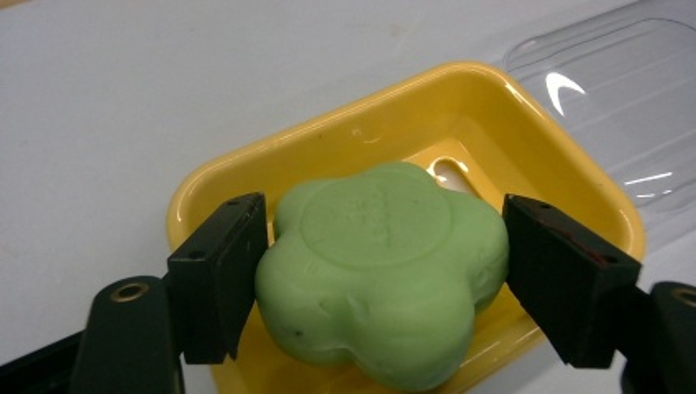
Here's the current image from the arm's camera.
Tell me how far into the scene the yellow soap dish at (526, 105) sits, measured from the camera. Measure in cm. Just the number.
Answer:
12.3
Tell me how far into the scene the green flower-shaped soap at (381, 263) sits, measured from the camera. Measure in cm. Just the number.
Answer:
6.9
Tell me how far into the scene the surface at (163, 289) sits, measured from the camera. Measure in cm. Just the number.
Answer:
6.3
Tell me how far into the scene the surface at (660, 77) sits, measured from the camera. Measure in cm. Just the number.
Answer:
17.8
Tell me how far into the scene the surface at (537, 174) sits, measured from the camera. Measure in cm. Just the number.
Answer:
12.6
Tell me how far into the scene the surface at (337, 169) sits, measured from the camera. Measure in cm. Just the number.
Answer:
13.3
